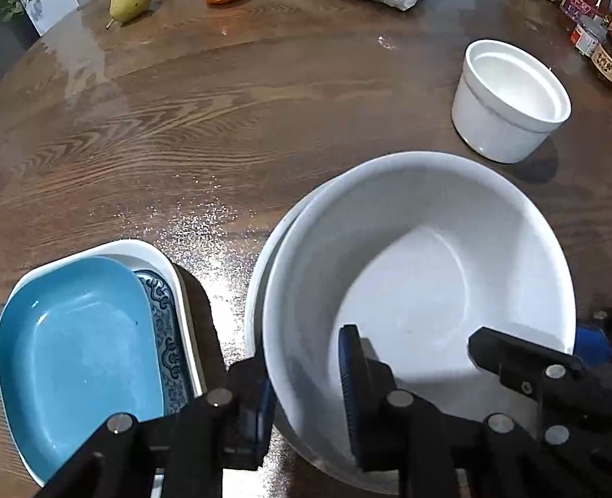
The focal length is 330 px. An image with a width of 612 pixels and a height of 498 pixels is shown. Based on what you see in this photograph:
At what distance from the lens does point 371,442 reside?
68 millimetres

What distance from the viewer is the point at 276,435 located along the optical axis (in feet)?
0.510

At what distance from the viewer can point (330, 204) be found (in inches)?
4.42

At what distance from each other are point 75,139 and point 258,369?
280mm

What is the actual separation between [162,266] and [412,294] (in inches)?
4.99

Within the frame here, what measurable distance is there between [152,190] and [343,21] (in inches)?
10.05

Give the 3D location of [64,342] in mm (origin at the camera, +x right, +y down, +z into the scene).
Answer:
(-151, 57, 160)

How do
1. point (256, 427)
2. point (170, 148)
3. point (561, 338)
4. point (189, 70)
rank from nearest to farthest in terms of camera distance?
point (256, 427) → point (561, 338) → point (170, 148) → point (189, 70)

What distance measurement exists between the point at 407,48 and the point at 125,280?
1.010 ft

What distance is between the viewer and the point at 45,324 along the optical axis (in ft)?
0.525

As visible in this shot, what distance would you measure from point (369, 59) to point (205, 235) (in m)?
0.210

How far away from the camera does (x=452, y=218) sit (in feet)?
0.432

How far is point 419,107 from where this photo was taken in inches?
9.34

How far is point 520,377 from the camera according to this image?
0.300ft

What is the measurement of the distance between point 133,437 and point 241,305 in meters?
0.121

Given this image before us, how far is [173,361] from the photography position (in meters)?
0.152

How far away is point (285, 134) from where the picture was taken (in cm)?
22.8

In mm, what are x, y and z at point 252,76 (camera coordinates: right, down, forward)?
(-46, -147, 254)

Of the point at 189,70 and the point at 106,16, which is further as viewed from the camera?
the point at 106,16

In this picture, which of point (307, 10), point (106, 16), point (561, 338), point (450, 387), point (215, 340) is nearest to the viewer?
point (561, 338)

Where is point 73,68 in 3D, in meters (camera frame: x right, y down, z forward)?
(-0.288, -0.223, 0.289)

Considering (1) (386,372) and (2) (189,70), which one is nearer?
(1) (386,372)

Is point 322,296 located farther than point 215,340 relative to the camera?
No
